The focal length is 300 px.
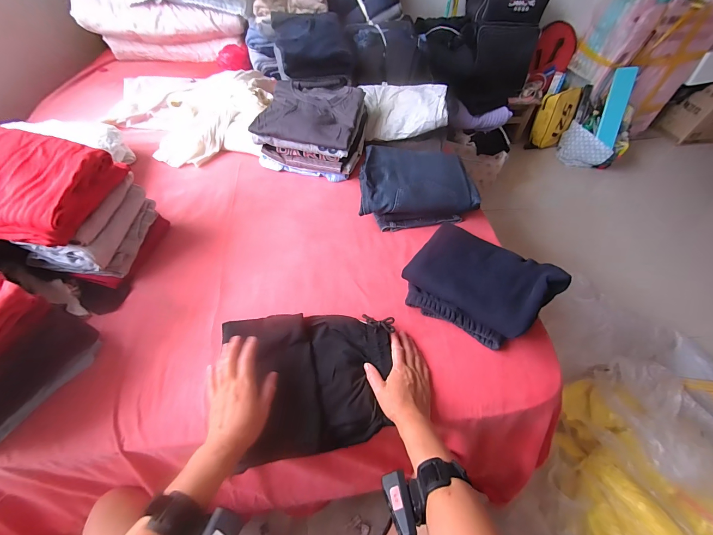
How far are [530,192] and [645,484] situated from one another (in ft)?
5.967

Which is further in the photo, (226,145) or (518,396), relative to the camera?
(226,145)

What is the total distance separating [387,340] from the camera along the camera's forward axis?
0.549 m

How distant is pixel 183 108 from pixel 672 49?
255.8 cm

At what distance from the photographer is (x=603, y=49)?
1770 mm

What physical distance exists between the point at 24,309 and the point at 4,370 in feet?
0.291

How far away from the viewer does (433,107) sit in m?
0.848

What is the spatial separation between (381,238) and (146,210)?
0.524m

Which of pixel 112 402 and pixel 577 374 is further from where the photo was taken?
pixel 577 374

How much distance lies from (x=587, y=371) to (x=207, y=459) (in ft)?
3.852

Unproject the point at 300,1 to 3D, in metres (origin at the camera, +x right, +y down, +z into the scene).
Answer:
(-0.186, -0.894, 1.025)

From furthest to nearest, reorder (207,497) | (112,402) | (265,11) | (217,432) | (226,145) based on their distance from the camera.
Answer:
1. (265,11)
2. (226,145)
3. (112,402)
4. (217,432)
5. (207,497)

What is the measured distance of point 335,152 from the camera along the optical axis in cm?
76.9

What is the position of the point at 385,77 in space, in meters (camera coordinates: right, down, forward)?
(0.100, -0.638, 1.020)

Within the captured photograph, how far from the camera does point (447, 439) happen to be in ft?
1.801

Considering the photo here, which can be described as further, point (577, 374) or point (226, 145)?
point (577, 374)

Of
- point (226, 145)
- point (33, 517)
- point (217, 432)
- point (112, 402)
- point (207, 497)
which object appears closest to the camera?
point (207, 497)

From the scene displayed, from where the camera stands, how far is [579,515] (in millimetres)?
795

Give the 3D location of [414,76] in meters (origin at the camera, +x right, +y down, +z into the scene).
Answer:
(0.191, -0.631, 1.003)

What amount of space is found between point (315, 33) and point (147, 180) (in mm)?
664

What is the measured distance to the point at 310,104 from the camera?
839 millimetres

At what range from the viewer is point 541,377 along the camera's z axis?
0.550m

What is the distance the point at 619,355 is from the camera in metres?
1.011
